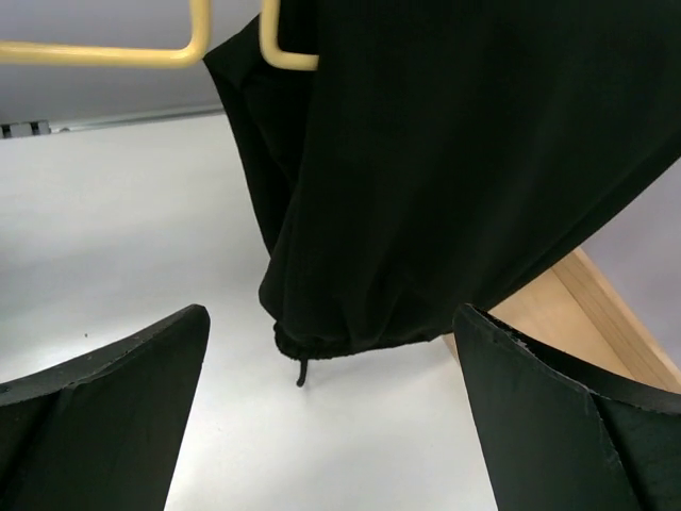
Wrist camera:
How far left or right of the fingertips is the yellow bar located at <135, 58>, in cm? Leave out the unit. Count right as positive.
-5.8
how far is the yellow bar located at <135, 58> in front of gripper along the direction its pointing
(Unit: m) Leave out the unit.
0.047
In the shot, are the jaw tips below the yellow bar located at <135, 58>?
yes
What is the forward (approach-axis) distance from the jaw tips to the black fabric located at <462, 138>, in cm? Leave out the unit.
7.2
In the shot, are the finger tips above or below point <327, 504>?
above
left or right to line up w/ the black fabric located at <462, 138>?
right
